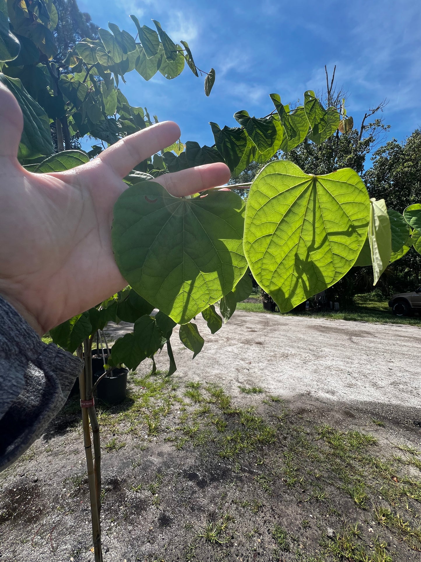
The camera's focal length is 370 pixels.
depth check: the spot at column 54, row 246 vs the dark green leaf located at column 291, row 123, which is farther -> the dark green leaf located at column 291, row 123
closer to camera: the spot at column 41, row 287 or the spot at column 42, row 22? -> the spot at column 41, row 287
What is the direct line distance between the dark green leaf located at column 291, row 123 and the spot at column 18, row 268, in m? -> 0.434 m
